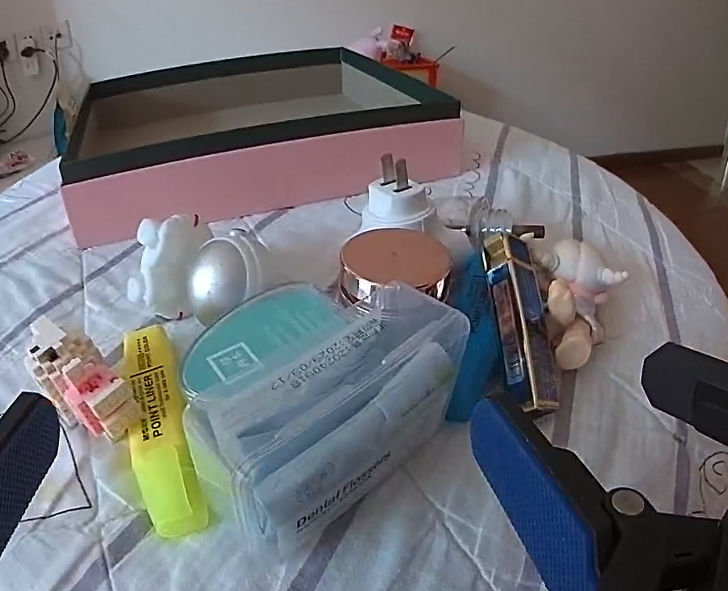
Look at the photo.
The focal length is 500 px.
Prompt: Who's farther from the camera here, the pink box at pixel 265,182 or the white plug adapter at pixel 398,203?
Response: The pink box, it's more distant.

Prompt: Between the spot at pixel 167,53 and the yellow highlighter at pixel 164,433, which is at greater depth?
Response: I think the spot at pixel 167,53.

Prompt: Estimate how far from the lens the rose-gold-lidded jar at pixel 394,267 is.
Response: It's 7.6 inches away.

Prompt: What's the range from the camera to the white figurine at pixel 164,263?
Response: The depth is 8.3 inches.

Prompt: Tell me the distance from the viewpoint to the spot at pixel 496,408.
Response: 4.2 inches.

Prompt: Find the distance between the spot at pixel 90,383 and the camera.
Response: Somewhere near 6.1 inches.

